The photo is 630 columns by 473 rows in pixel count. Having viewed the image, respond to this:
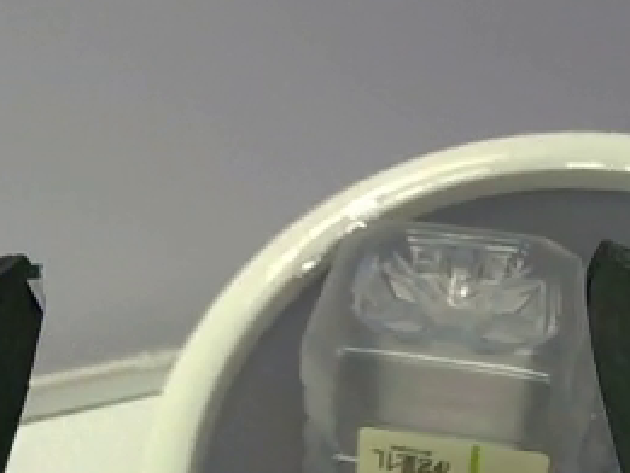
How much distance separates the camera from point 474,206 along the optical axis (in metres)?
0.35

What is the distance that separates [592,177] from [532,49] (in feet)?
0.64

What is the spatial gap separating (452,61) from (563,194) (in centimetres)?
19.0

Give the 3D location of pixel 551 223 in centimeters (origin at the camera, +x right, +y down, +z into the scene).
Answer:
(8.8, -0.5, 35.1)

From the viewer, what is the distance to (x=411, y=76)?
525 mm

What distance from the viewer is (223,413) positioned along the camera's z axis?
0.33 metres

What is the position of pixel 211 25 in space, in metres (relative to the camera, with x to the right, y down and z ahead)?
(-0.054, -0.110, 0.492)

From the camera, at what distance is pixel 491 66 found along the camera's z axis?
0.53 meters

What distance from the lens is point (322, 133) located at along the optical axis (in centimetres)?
55.1

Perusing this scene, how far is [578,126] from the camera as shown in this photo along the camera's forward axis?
561 millimetres

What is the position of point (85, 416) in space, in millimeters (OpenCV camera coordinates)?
(-166, 129, 711)

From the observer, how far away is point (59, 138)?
1.765 ft

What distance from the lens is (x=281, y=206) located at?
1.933 ft

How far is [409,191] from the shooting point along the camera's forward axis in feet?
1.15
